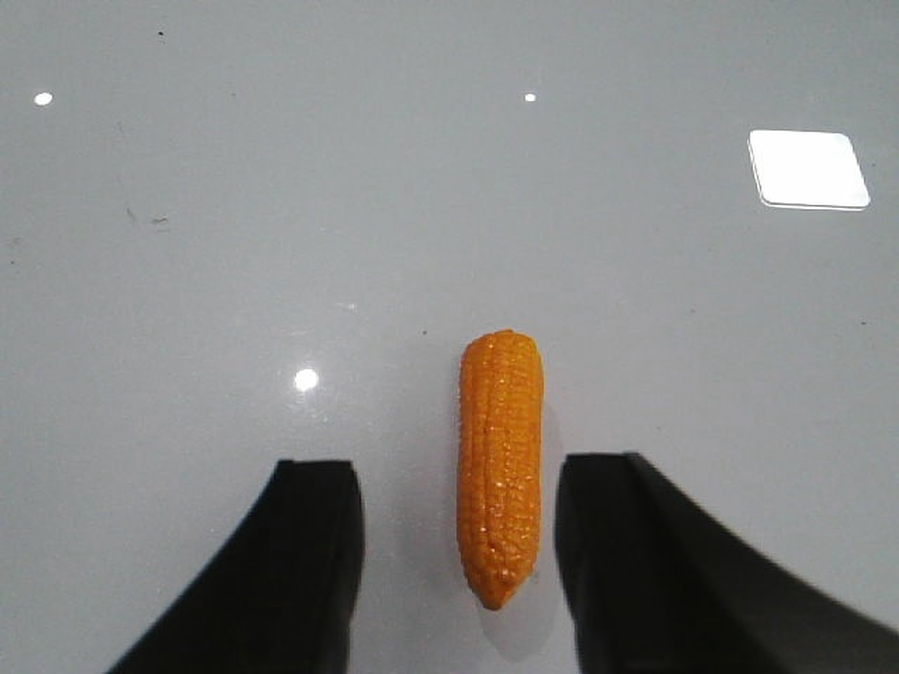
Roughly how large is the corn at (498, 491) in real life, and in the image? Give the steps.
Actual size ≈ 13.4 cm
Opposite edges: (496, 608), (502, 332)
Apparent size = sqrt((502 - 496)^2 + (608 - 332)^2) = 276 px
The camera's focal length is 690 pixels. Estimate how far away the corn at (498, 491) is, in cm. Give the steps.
Depth = focal length * actual size / apparent size = 690 * 13.4 / 276 = 33.5 cm
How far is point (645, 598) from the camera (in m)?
0.086
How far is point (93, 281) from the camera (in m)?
0.435
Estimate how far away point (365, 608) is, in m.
0.322
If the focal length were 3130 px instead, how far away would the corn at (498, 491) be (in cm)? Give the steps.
Depth = focal length * actual size / apparent size = 3130 * 13.4 / 276 = 152.0 cm
